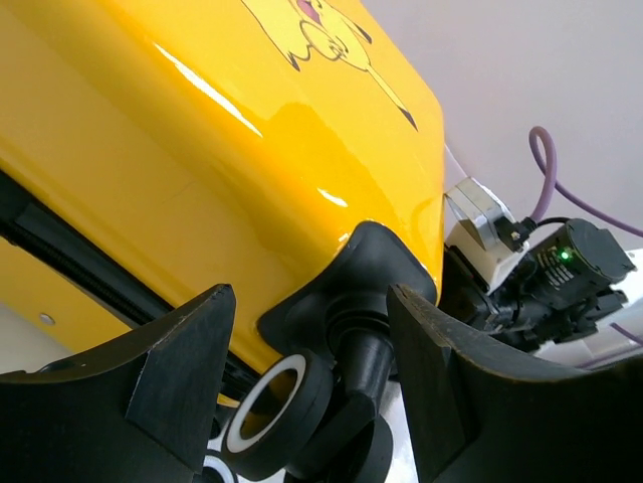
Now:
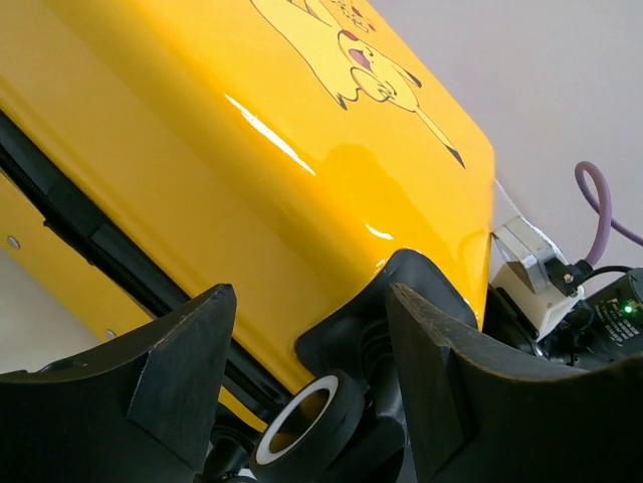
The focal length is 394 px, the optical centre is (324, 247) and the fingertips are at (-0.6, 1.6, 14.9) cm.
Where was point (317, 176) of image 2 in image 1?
[265, 138]
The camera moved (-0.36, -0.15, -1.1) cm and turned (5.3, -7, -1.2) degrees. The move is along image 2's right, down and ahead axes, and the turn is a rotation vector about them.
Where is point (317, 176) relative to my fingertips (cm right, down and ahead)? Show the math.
In image 1: (265, 138)
Lens distortion: small
Corrected for the turn = (265, 138) rotated by (-5.3, 7, 1.2) degrees = (316, 177)
Shift in x = 316 - 317 = -1 px, too small to triangulate
Depth by eye ~ 15.9 cm
Right of the camera = (x - centre x) * depth / focal length = (317 - 324) * 15.9 / 394 = -0.3 cm
Down from the camera = (y - centre y) * depth / focal length = (176 - 247) * 15.9 / 394 = -2.9 cm
From the fingertips = (right, down, depth) - fingertips = (-0.3, -2.9, 15.9) - (-0.6, 1.6, 14.9) = (0.3, -4.5, 1.0) cm
Between the fingers? no
